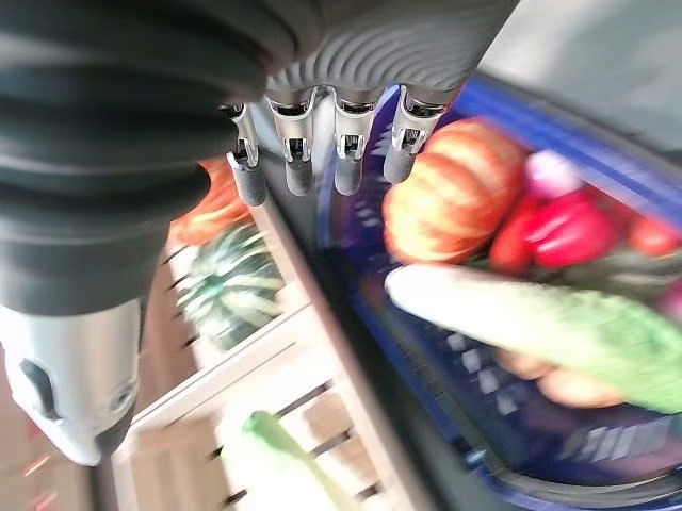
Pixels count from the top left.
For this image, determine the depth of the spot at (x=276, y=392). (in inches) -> 24.5 inches.
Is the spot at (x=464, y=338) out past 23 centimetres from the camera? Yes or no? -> Yes.
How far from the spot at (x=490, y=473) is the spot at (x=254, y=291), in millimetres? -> 384 millimetres.
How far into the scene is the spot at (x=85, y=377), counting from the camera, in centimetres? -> 6.3 centimetres.
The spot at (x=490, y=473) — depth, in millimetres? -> 373 millimetres.
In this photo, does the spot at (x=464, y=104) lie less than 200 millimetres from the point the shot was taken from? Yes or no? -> No.
